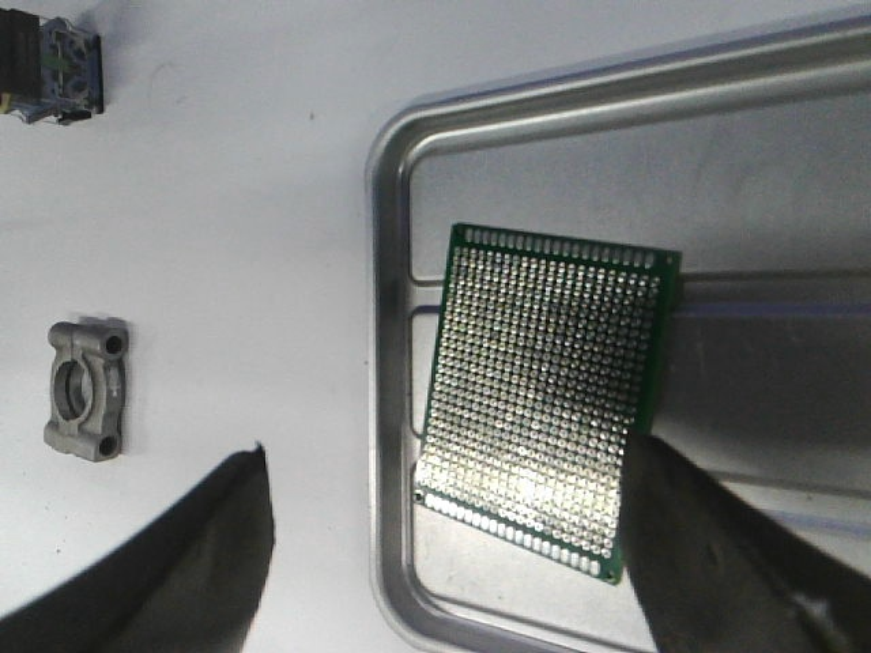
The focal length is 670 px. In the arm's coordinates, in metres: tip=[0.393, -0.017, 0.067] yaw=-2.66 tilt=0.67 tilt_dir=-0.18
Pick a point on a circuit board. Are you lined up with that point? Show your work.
Circuit board: at (551, 323)
Where the gripper would land, going straight down: (573, 443)
Error right in the image ~ -0.004 m
Error up in the image ~ 0.030 m
Image right, in the arm's axes = (cos(yaw), sin(yaw)) = (cos(-2.66), sin(-2.66)) = (-0.886, -0.463)
Image up, in the arm's axes = (-sin(yaw), cos(yaw)) = (0.463, -0.886)
Move = error right * image right + error up * image up = -0.004 * (-0.886, -0.463) + 0.030 * (0.463, -0.886) = (0.017, -0.025) m
Target = tip + move = (0.393, -0.017) + (0.017, -0.025) = (0.410, -0.042) m
Distance to move = sqrt(0.017**2 + (-0.025)**2) = 0.030 m
Lined up (within 0.02 m)? 0.030 >= 0.02, so no
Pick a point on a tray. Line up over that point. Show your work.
Tray: at (724, 155)
Where the gripper would land, going straight down: (573, 443)
Error right in the image ~ 0.037 m
Error up in the image ~ 0.066 m
Image right, in the arm's axes = (cos(yaw), sin(yaw)) = (cos(-2.66), sin(-2.66)) = (-0.886, -0.463)
Image up, in the arm's axes = (-sin(yaw), cos(yaw)) = (0.463, -0.886)
Move = error right * image right + error up * image up = 0.037 * (-0.886, -0.463) + 0.066 * (0.463, -0.886) = (-0.002, -0.076) m
Target = tip + move = (0.393, -0.017) + (-0.002, -0.076) = (0.391, -0.093) m
Distance to move = sqrt((-0.002)**2 + (-0.076)**2) = 0.076 m
Lined up before moving (within 0.02 m)? 0.076 >= 0.02, so no
